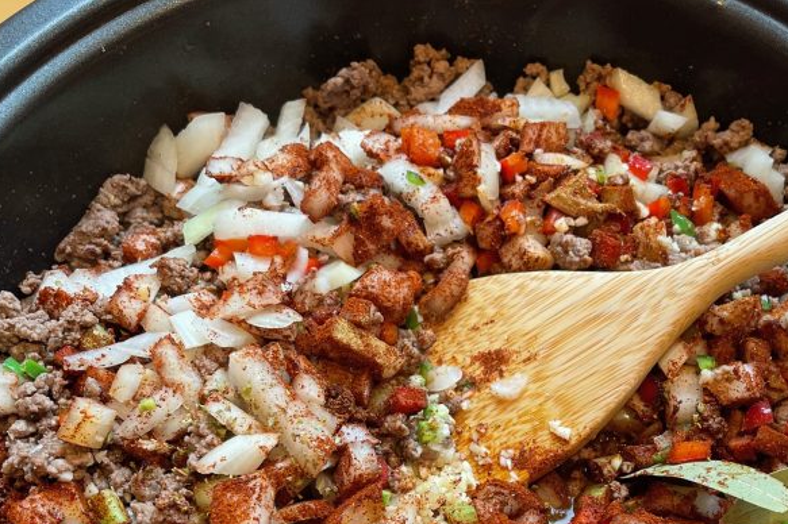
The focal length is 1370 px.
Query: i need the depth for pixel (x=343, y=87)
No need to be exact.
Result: Roughly 44 cm.
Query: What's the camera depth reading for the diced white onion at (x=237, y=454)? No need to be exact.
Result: Looks like 37 cm.
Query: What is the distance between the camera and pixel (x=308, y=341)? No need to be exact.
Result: Maybe 39 cm.
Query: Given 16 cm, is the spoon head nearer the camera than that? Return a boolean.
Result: false
